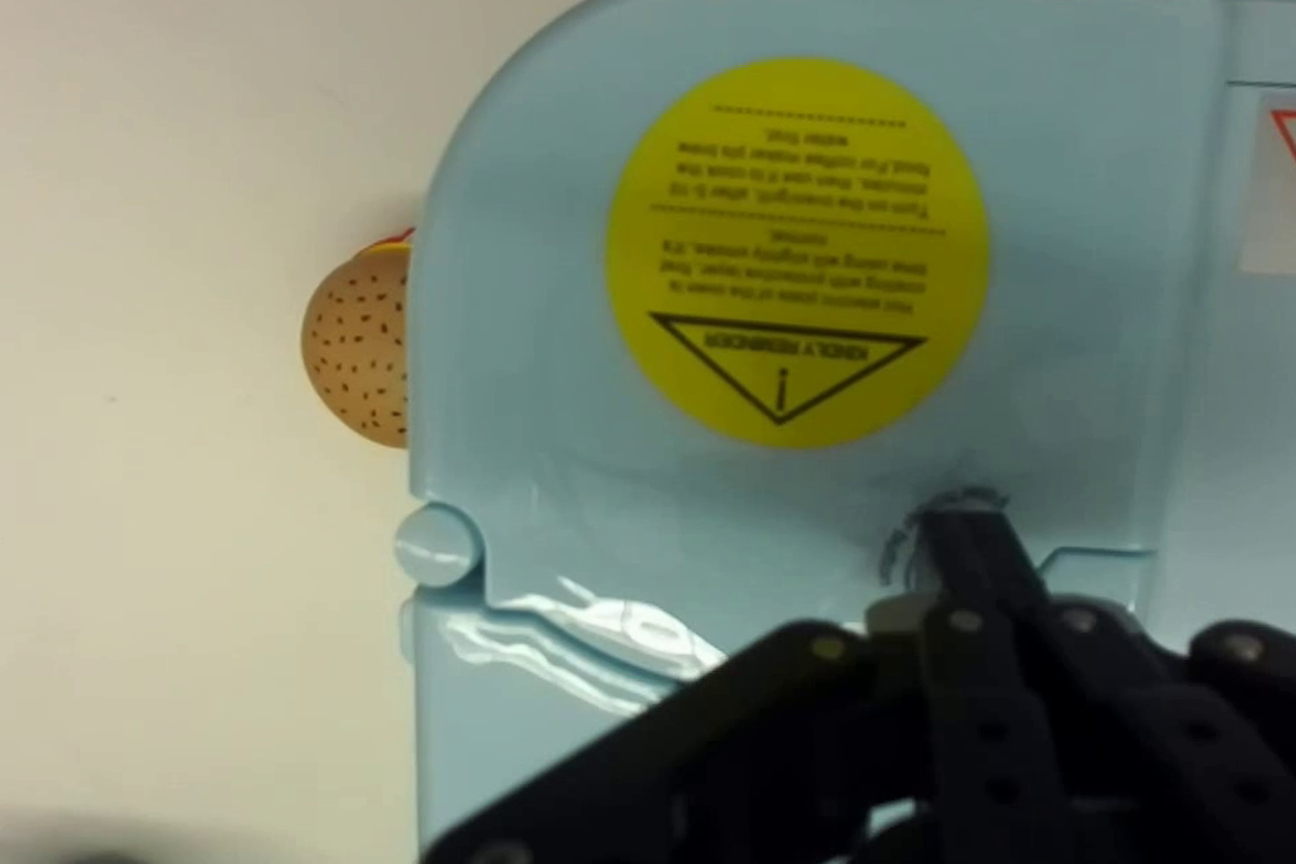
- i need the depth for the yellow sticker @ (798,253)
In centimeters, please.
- about 16.6 cm
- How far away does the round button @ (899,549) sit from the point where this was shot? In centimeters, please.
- about 17.7 cm
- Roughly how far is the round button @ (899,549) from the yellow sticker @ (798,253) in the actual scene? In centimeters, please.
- about 5.5 cm
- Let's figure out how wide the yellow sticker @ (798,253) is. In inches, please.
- about 2.5 in
